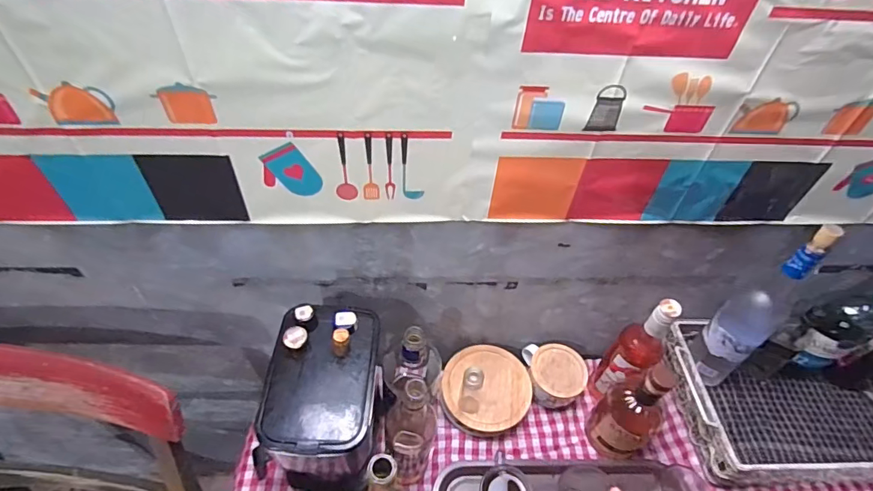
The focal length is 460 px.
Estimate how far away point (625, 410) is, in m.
0.680
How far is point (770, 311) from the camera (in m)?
0.672
